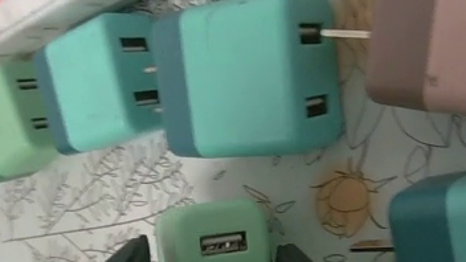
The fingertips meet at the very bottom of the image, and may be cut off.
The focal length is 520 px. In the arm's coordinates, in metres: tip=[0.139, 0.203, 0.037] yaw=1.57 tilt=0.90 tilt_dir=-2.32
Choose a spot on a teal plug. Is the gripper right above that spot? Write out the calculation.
Teal plug: at (213, 250)
Going straight down, the gripper lands at: (212, 255)
Error right in the image ≈ 0.010 m
Error up in the image ≈ 0.008 m
Image right, in the arm's axes = (cos(yaw), sin(yaw)) = (cos(1.57), sin(1.57)) = (0.001, 1.000)
Image up, in the arm's axes = (-sin(yaw), cos(yaw)) = (-1.000, 0.001)
Move = error right * image right + error up * image up = 0.010 * (0.001, 1.000) + 0.008 * (-1.000, 0.001) = (-0.008, 0.010) m
New position = tip + move = (0.139, 0.203) + (-0.008, 0.010) = (0.131, 0.213) m
Distance to move = sqrt((-0.008)^2 + 0.010^2) = 0.013 m
Lined up (within 0.02 m)? 0.013 < 0.02, so yes
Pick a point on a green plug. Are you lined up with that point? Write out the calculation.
Green plug: at (5, 114)
Going straight down, the gripper lands at: (212, 255)
Error right in the image ≈ -0.117 m
Error up in the image ≈ 0.028 m
Image right, in the arm's axes = (cos(yaw), sin(yaw)) = (cos(1.57), sin(1.57)) = (0.001, 1.000)
Image up, in the arm's axes = (-sin(yaw), cos(yaw)) = (-1.000, 0.001)
Move = error right * image right + error up * image up = -0.117 * (0.001, 1.000) + 0.028 * (-1.000, 0.001) = (-0.028, -0.117) m
New position = tip + move = (0.139, 0.203) + (-0.028, -0.117) = (0.111, 0.086) m
Distance to move = sqrt((-0.028)^2 + (-0.117)^2) = 0.120 m
Lined up (within 0.02 m)? 0.120 >= 0.02, so no
